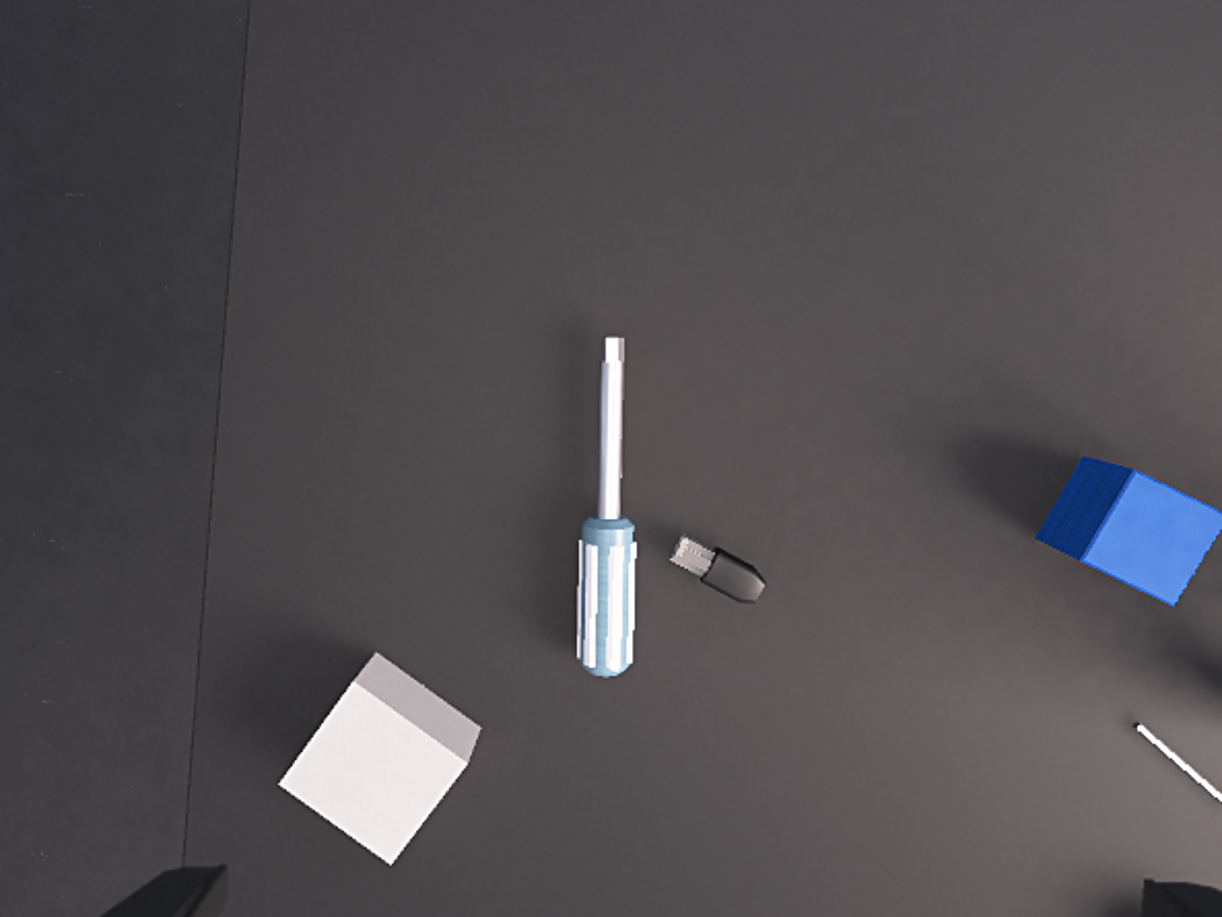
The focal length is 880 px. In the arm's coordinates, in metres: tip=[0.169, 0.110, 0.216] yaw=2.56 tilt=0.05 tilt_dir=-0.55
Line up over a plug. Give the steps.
Plug: pixel (720, 569)
Going straight down, the gripper lands at: (640, 474)
Offset right in the image: about 0.033 m
Offset up in the image: about -0.037 m
Image right, in the arm's axes = (cos(yaw), sin(yaw)) = (cos(2.56), sin(2.56)) = (-0.836, 0.549)
Image up, in the arm's axes = (-sin(yaw), cos(yaw)) = (-0.549, -0.836)
Move = offset right * image right + offset up * image up = 0.033 * (-0.836, 0.549) + (-0.037) * (-0.549, -0.836) = (-0.007, 0.049) m
Target = tip + move = (0.169, 0.110) + (-0.007, 0.049) = (0.162, 0.159) m
Length of the move = sqrt((-0.007)^2 + 0.049^2) = 0.049 m
Lined up already (within 0.02 m)? 0.049 >= 0.02, so no
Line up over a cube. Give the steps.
Cube: pixel (1132, 528)
Going straight down, the gripper lands at: (640, 474)
Offset right in the image: about 0.181 m
Offset up in the image: about -0.011 m
Image right, in the arm's axes = (cos(yaw), sin(yaw)) = (cos(2.56), sin(2.56)) = (-0.836, 0.549)
Image up, in the arm's axes = (-sin(yaw), cos(yaw)) = (-0.549, -0.836)
Move = offset right * image right + offset up * image up = 0.181 * (-0.836, 0.549) + (-0.011) * (-0.549, -0.836) = (-0.145, 0.109) m
Target = tip + move = (0.169, 0.110) + (-0.145, 0.109) = (0.024, 0.219) m
Length of the move = sqrt((-0.145)^2 + 0.109^2) = 0.181 m
Lined up already (within 0.02 m)? 0.181 >= 0.02, so no
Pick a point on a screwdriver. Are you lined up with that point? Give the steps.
Screwdriver: pixel (606, 538)
Going straight down, the gripper lands at: (640, 474)
Offset right in the image: about -0.015 m
Offset up in the image: about -0.023 m
Image right, in the arm's axes = (cos(yaw), sin(yaw)) = (cos(2.56), sin(2.56)) = (-0.836, 0.549)
Image up, in the arm's axes = (-sin(yaw), cos(yaw)) = (-0.549, -0.836)
Move = offset right * image right + offset up * image up = -0.015 * (-0.836, 0.549) + (-0.023) * (-0.549, -0.836) = (0.025, 0.011) m
Target = tip + move = (0.169, 0.110) + (0.025, 0.011) = (0.194, 0.121) m
Length of the move = sqrt(0.025^2 + 0.011^2) = 0.027 m
Lined up (within 0.02 m)? 0.027 >= 0.02, so no
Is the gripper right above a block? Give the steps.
Block: pixel (382, 759)
Going straight down, the gripper lands at: (640, 474)
Offset right in the image: about -0.106 m
Offset up in the image: about -0.115 m
Image right, in the arm's axes = (cos(yaw), sin(yaw)) = (cos(2.56), sin(2.56)) = (-0.836, 0.549)
Image up, in the arm's axes = (-sin(yaw), cos(yaw)) = (-0.549, -0.836)
Move = offset right * image right + offset up * image up = -0.106 * (-0.836, 0.549) + (-0.115) * (-0.549, -0.836) = (0.152, 0.038) m
Target = tip + move = (0.169, 0.110) + (0.152, 0.038) = (0.321, 0.148) m
Length of the move = sqrt(0.152^2 + 0.038^2) = 0.157 m
Lined up (within 0.02 m)? 0.157 >= 0.02, so no
